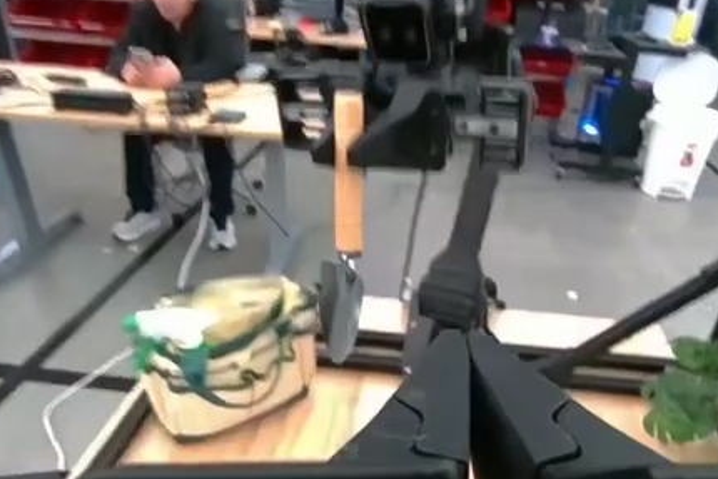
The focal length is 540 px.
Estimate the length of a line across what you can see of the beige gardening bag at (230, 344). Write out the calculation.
Physical span ≈ 17.4 cm
Edge pixels: (206, 285), (259, 416)
Apparent span = √((259 - 206)² + (416 - 285)²) = 141 px
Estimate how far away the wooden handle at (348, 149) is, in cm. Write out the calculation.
Physical span ≈ 9.7 cm
Edge pixels: (348, 92), (348, 254)
Apparent span = 254 - 92 = 162 px
Distance = focal length · physical span / apparent span = 540 · 9.7 / 162 = 32.3 cm
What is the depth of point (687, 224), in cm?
345.5
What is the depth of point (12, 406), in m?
1.739
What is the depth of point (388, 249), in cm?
290.4
